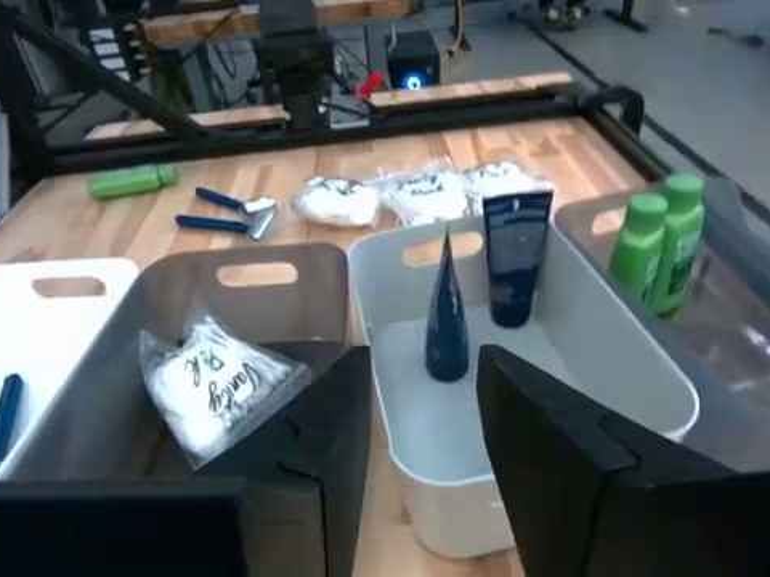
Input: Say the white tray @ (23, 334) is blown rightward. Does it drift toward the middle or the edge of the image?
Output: the middle
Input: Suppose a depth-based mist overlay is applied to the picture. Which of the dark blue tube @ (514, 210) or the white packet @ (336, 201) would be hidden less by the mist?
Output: the dark blue tube
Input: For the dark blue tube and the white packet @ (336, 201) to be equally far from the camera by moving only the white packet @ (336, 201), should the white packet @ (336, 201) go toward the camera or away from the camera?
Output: toward the camera
